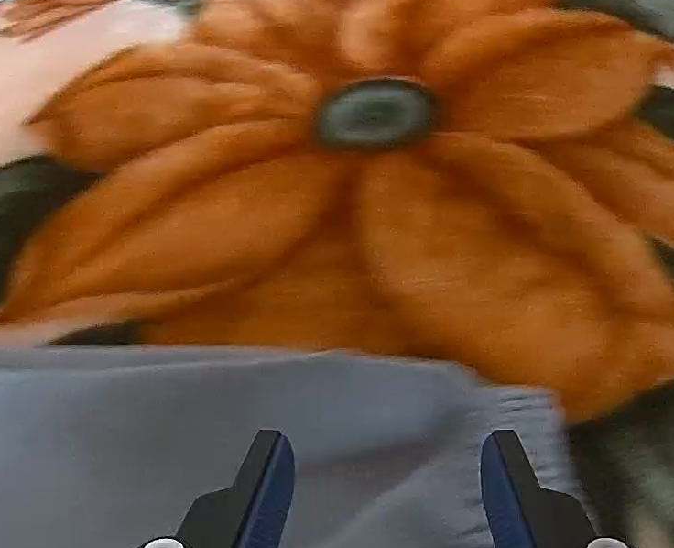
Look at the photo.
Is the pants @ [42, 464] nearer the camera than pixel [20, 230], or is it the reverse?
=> Pretty sure it's the pants @ [42, 464].
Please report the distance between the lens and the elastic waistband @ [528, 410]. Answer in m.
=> Close to 0.158 m.
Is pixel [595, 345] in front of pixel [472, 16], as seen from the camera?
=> Yes
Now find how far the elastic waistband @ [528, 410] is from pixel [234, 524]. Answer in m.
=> 0.104 m
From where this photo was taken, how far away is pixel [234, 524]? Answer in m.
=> 0.085 m, roughly.
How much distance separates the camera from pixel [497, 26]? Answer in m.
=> Somewhere near 0.379 m.
